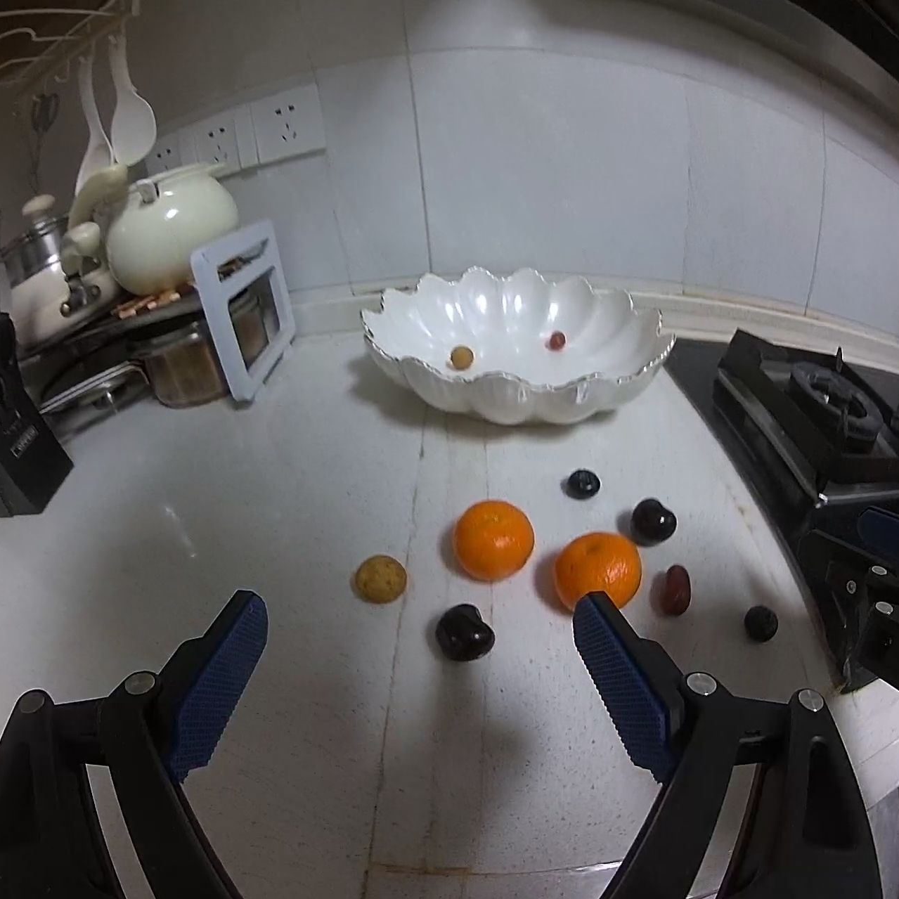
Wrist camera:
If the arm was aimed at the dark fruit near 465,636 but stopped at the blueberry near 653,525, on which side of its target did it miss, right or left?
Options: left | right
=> right
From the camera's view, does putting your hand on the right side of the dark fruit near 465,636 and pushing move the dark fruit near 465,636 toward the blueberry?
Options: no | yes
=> no
